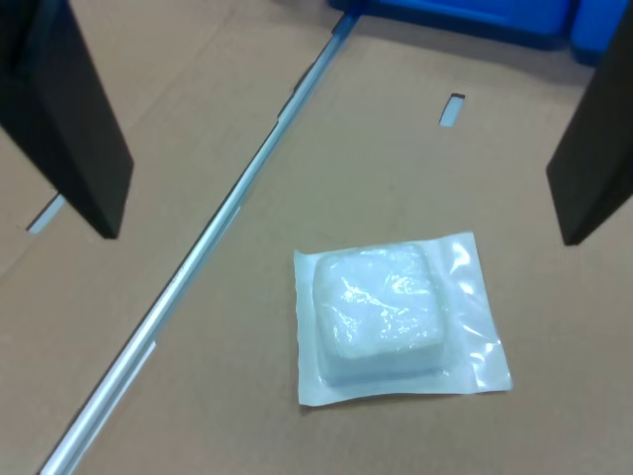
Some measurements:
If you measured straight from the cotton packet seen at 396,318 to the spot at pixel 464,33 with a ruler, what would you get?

21.8 cm

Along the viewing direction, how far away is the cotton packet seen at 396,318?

24.0 cm

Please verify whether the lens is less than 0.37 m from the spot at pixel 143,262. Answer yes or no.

yes

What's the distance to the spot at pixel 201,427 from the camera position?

24.6 cm

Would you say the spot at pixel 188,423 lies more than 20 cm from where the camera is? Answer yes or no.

yes

